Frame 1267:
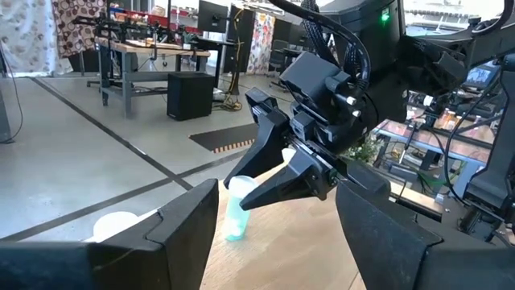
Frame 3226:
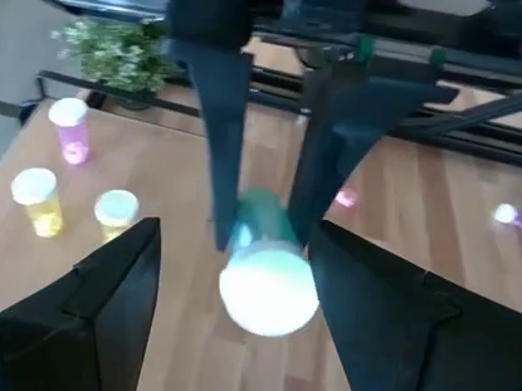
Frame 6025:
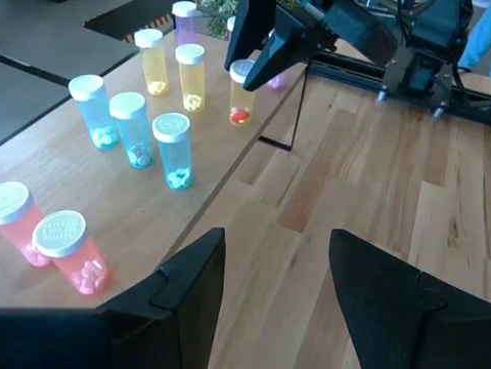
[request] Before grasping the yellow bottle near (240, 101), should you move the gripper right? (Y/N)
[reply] N
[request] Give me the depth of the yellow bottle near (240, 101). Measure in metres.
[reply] 0.317 metres, roughly.
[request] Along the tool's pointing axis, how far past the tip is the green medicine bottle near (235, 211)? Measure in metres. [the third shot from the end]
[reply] 0.116 metres from the fingertips.
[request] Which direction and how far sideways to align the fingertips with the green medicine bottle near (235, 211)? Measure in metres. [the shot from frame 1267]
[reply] It's 0.033 metres left.
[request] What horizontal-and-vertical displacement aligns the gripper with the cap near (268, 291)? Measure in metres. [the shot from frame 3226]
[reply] 0.009 metres right and 0.020 metres down.
